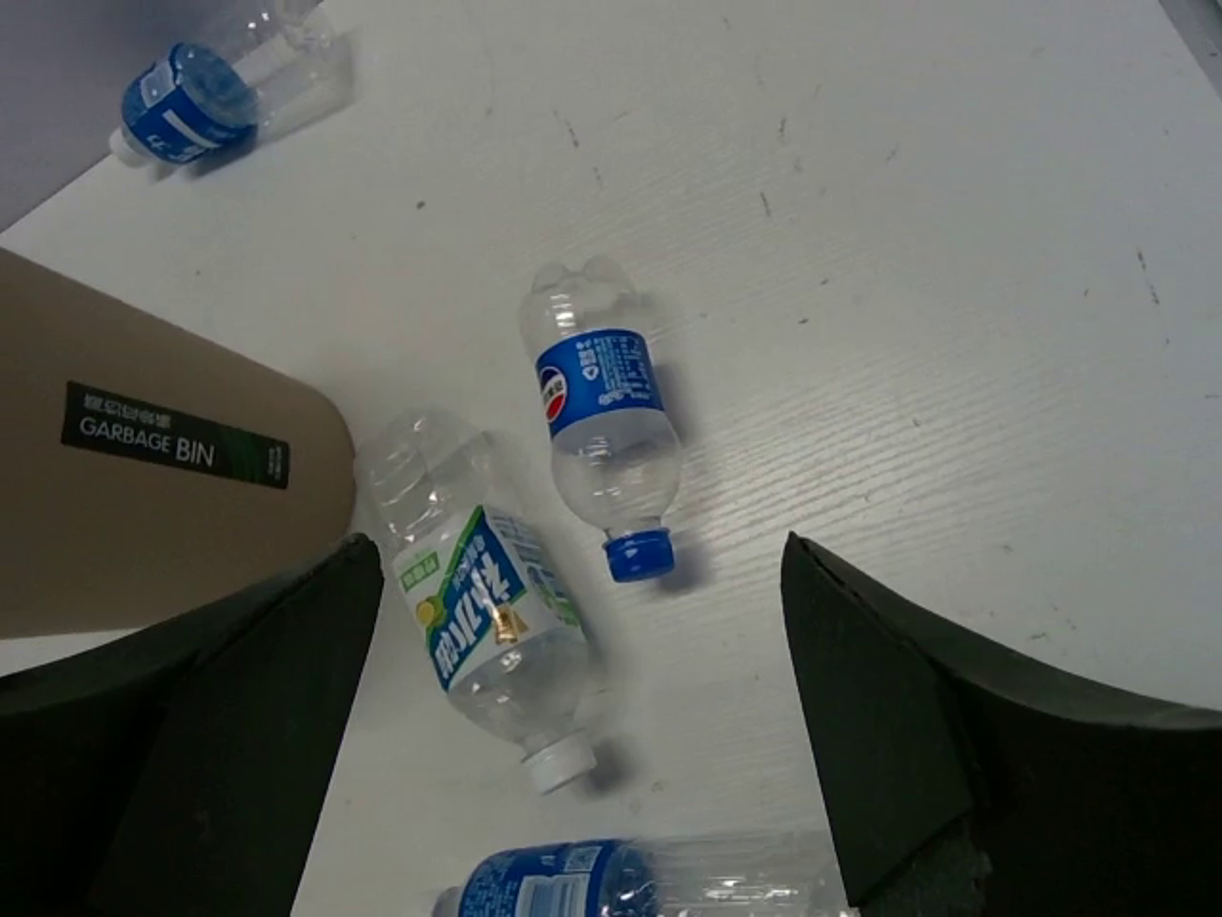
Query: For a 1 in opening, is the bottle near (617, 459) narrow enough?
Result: No.
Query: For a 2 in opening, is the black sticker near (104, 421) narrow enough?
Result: Yes.
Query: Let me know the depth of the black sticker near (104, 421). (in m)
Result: 0.316 m.
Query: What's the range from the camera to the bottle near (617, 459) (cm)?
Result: 34.3 cm.
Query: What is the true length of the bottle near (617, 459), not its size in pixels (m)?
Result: 0.149 m.
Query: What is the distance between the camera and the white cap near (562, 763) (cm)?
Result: 32.9 cm.
